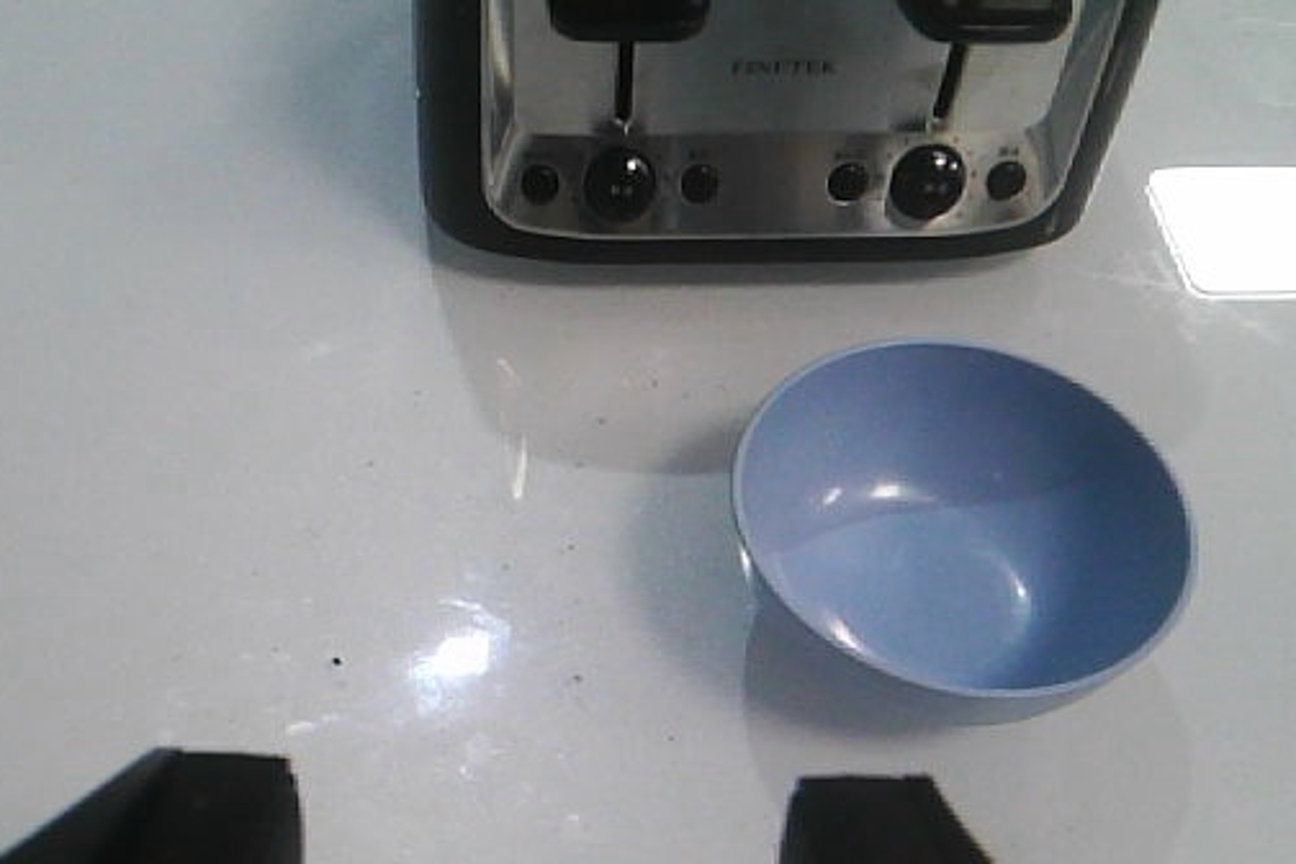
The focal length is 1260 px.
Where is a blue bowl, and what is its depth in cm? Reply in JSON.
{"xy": [968, 523], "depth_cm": 43.3}
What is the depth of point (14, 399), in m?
0.48
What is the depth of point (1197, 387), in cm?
48.2
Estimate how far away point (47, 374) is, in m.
0.48
